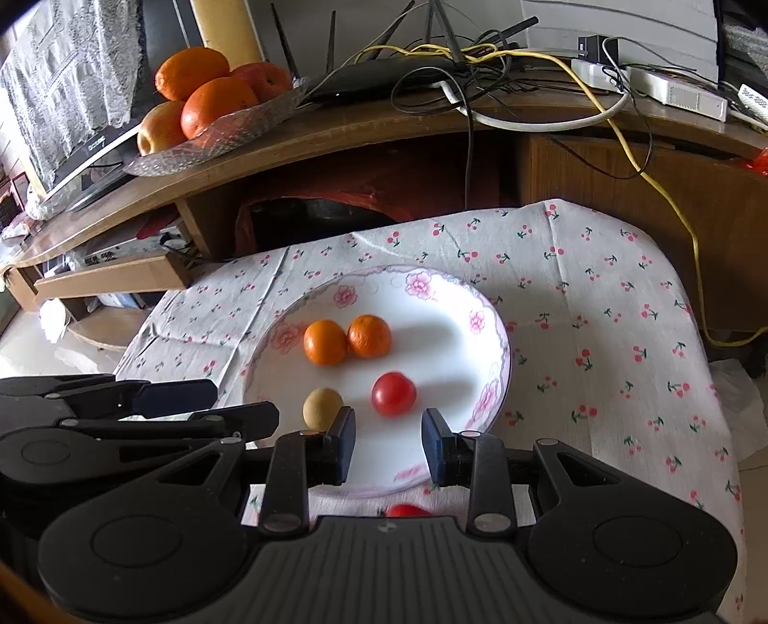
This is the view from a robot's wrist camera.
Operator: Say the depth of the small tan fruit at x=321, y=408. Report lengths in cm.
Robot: About 22.2cm.
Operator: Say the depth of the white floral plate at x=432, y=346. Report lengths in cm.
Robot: About 25.8cm.
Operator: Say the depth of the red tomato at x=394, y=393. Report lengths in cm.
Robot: About 21.9cm.
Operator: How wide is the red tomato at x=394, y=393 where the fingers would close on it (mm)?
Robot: About 28mm.
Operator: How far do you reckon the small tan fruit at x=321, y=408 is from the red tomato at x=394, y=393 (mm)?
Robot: About 48mm.
